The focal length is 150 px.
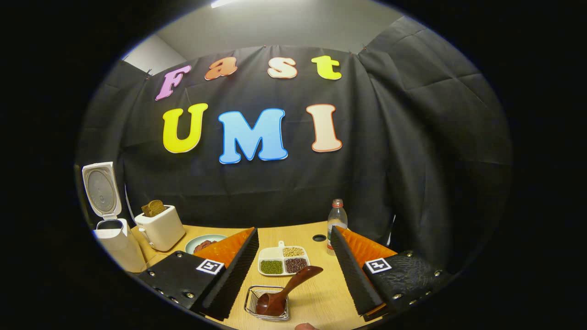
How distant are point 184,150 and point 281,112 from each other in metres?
0.588

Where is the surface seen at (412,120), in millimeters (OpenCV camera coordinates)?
(608, -274, 540)

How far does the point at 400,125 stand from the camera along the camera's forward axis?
0.613m

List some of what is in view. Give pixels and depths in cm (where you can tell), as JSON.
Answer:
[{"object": "wire chopstick holder", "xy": [270, 302]}, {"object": "plate", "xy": [191, 245], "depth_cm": 39.6}, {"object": "wooden spoon", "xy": [286, 288]}, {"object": "toaster", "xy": [160, 227]}, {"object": "bottle", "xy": [337, 222]}, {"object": "cooker", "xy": [114, 243]}]

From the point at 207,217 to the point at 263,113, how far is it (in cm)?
72.1

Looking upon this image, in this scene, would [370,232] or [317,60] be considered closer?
[370,232]

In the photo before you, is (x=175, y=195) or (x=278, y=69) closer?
(x=175, y=195)

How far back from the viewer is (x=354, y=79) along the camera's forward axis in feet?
2.587

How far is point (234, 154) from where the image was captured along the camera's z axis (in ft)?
2.276

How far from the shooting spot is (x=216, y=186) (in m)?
0.688

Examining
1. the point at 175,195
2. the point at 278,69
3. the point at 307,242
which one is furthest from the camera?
the point at 278,69

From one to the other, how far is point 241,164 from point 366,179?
2.152ft

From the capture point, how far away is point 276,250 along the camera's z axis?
1.370 ft

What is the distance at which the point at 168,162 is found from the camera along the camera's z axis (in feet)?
2.073

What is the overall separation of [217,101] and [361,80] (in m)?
0.940

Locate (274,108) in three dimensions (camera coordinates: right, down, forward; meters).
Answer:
(-0.110, -0.359, 0.725)

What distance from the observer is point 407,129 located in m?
0.574

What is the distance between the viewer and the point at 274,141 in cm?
72.0
